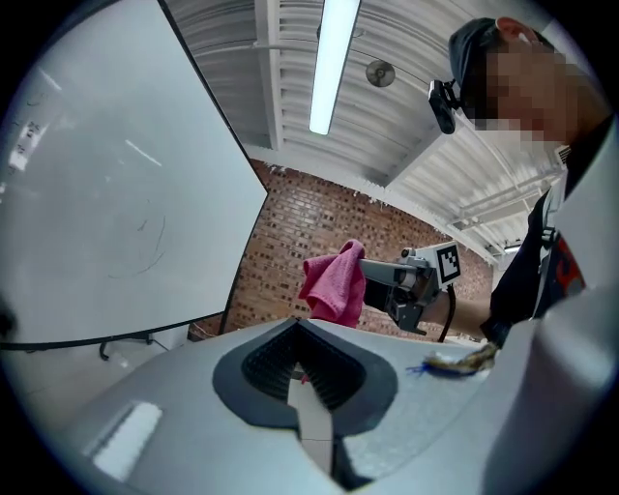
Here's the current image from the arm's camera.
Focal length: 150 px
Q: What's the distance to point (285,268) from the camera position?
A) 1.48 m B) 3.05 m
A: A)
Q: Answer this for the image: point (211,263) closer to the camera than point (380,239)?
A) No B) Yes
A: B)
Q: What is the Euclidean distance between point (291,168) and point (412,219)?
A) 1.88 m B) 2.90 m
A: A)
